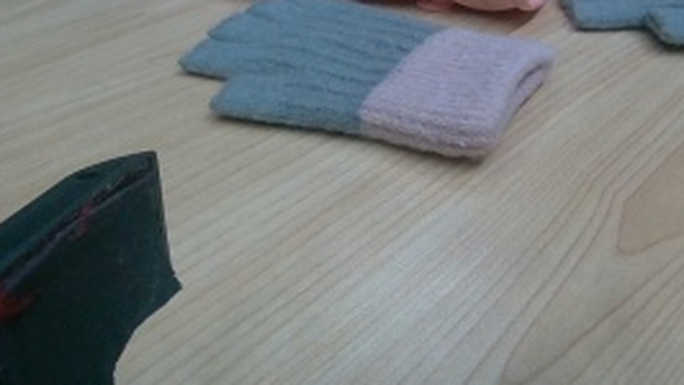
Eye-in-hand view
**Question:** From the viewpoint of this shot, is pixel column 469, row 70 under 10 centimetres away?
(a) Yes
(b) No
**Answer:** b

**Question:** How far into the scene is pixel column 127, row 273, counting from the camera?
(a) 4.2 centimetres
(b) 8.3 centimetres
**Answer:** b

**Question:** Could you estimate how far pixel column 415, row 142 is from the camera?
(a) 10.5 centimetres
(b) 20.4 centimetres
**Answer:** b

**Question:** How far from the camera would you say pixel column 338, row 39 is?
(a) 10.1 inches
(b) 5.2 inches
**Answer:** a

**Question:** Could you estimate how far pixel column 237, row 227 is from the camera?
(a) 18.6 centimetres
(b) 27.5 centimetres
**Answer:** a

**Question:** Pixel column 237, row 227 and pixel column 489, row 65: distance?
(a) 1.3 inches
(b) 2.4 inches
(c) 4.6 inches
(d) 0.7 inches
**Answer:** c

